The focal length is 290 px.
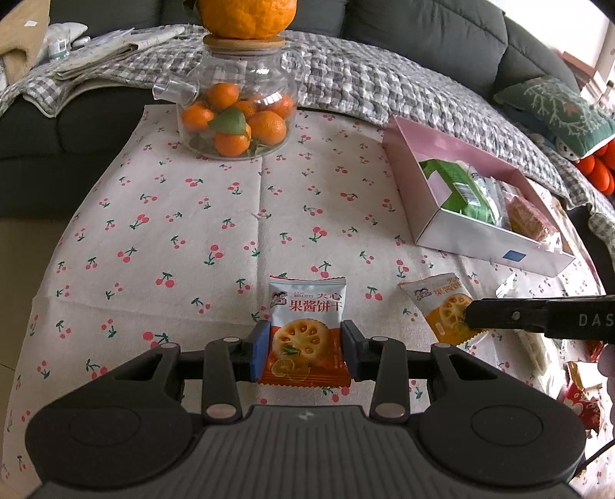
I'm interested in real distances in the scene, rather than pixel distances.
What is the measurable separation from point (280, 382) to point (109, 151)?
0.427 m

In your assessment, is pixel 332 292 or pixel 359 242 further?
pixel 359 242

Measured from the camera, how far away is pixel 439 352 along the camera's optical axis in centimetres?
8.8

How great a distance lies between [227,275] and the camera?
19.5cm

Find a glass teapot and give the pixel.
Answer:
(238, 107)

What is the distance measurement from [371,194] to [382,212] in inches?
1.05

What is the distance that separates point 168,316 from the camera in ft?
0.548

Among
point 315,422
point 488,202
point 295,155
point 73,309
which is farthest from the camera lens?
point 295,155

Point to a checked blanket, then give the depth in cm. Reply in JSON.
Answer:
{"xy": [384, 84], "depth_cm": 36.2}

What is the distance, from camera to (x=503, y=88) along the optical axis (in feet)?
2.291

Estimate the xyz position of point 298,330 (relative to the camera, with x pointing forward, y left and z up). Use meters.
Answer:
(0.145, 0.003, -0.036)

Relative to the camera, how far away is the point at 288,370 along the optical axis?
134mm

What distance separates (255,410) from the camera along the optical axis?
0.061 m

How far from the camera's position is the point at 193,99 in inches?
8.77

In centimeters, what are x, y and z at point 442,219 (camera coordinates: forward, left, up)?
(21.8, -11.5, 3.4)

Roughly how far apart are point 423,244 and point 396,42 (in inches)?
29.65

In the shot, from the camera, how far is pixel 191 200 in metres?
0.232

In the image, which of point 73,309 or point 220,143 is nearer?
point 73,309

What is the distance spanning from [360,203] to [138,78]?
35.2 cm
